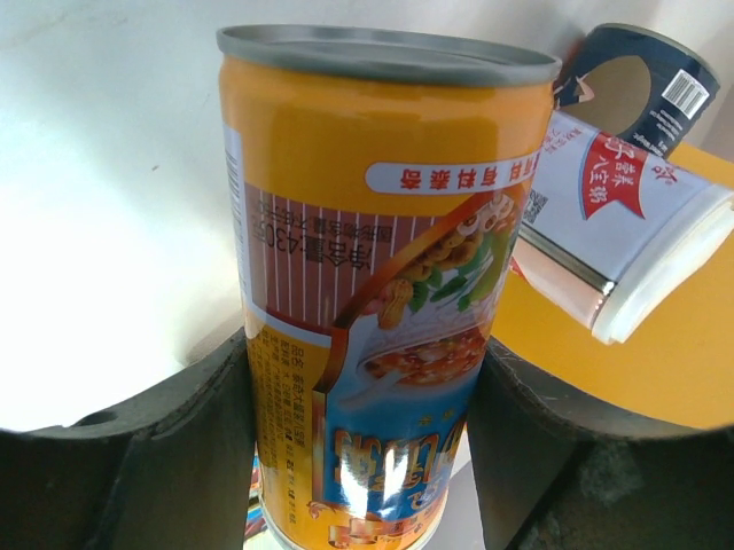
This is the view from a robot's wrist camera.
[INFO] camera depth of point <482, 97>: 7 cm
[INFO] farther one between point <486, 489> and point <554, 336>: Point <554, 336>
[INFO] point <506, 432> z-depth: 9 cm
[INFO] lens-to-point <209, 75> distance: 14 cm
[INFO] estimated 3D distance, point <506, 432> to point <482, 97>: 7 cm
